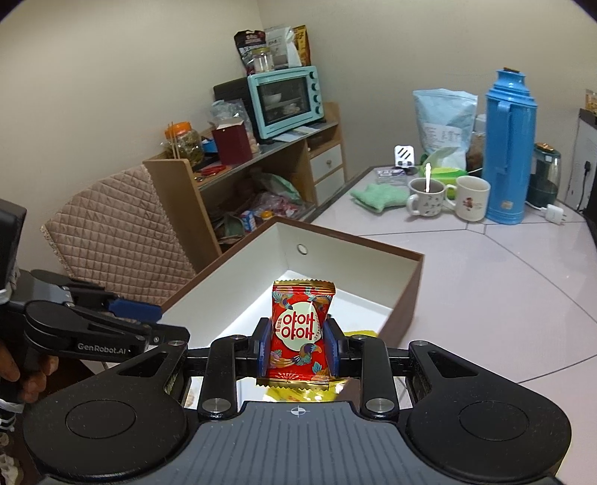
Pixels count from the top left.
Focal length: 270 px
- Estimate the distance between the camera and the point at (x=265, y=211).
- 1209 millimeters.
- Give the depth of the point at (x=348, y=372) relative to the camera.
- 95 millimeters.
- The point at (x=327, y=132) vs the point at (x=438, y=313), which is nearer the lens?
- The point at (x=438, y=313).
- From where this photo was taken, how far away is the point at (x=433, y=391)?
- 58 millimeters.
